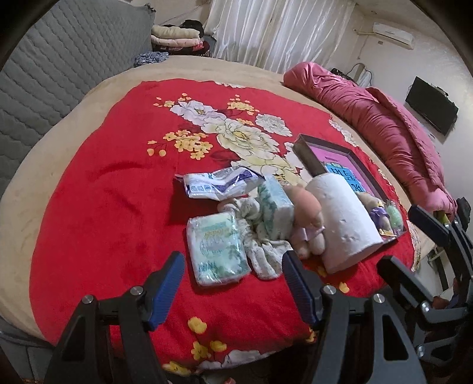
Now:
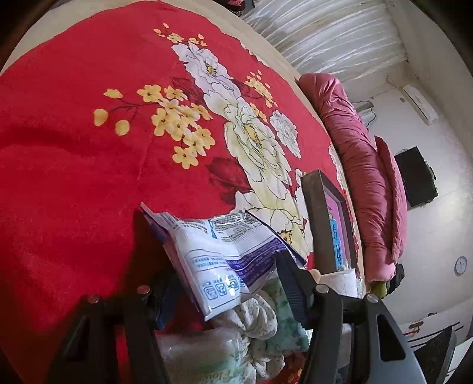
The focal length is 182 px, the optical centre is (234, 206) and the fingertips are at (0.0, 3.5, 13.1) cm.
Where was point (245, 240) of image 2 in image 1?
[229, 176]
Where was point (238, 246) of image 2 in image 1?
[225, 179]
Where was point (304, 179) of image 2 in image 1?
[295, 146]
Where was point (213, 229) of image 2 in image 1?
[211, 176]
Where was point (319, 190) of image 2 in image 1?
[305, 147]
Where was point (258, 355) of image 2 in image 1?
[261, 235]
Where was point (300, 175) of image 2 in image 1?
[291, 145]
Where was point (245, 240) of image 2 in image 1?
[230, 176]
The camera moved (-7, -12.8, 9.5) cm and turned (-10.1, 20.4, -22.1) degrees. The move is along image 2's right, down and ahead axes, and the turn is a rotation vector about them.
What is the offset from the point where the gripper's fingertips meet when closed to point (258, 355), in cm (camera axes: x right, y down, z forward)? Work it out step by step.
In image 1: (261, 235)
Lens distortion: too large to triangulate
Depth by eye: about 11.1 cm
Right of the camera: about 1.9 cm
Down from the camera: about 12.2 cm
Offset = (right, down, depth) - fingertips = (1.9, 12.2, 11.1) - (0.0, 3.5, 13.1) = (1.9, 8.7, -2.0) cm
Between the fingers? no
